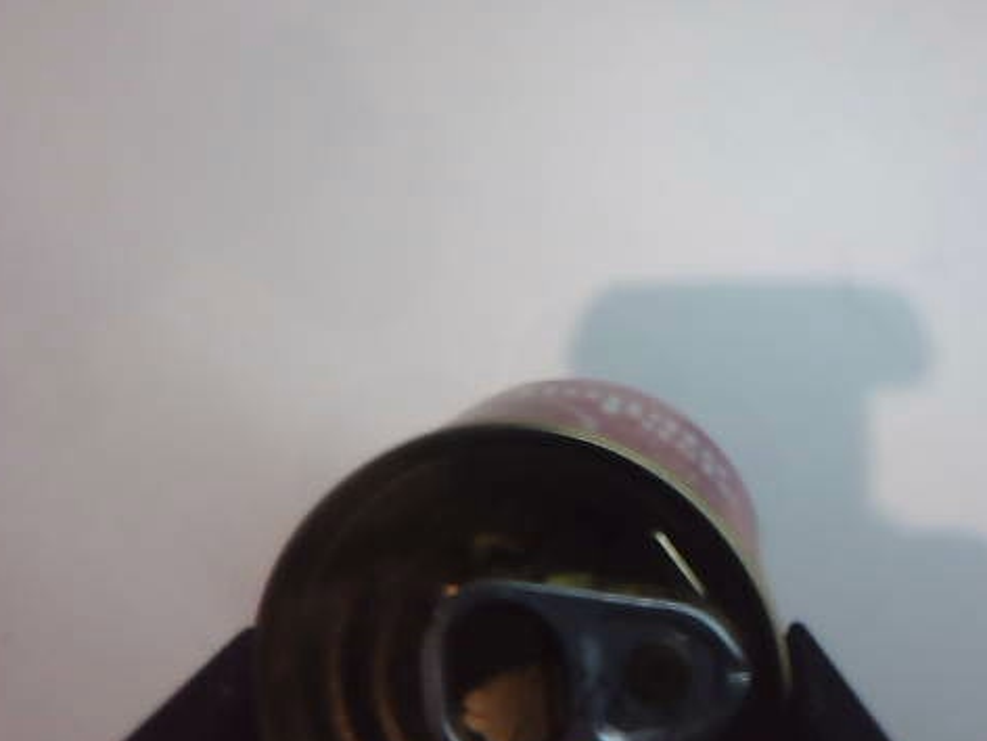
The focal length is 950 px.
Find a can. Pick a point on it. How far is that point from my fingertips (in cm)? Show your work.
Where the fingertips would meet: pixel (531, 664), depth ≈ 9.6 cm
Can: pixel (517, 610), depth ≈ 9.3 cm
Forward = object depth - fingertip depth = 9.3 - 9.6 = -0.3 cm
Right of the fingertips ≈ -0.1 cm
Down from the fingertips ≈ -0.6 cm
Total distance = √(forward² + right² + down²) = √((-0.3)² + (-0.1)² + (-0.6)²) = 0.7 cm
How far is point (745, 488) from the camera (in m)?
0.231
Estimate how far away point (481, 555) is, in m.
0.095
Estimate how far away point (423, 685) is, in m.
0.094
